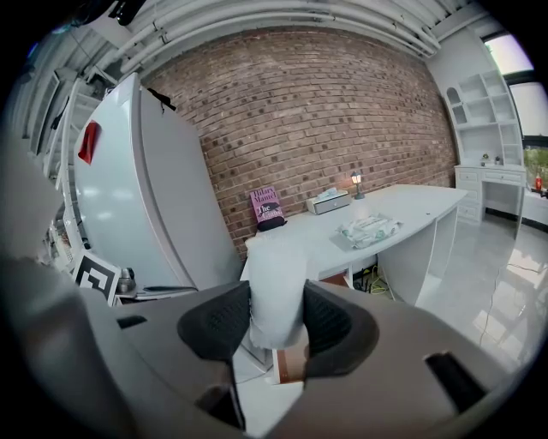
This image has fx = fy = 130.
Point [303, 130] appears at a camera distance of 30.3 inches.
Point [207, 234] appears at a camera distance of 21.8 inches.
Point [306, 171] appears at a camera distance of 32.8 inches.
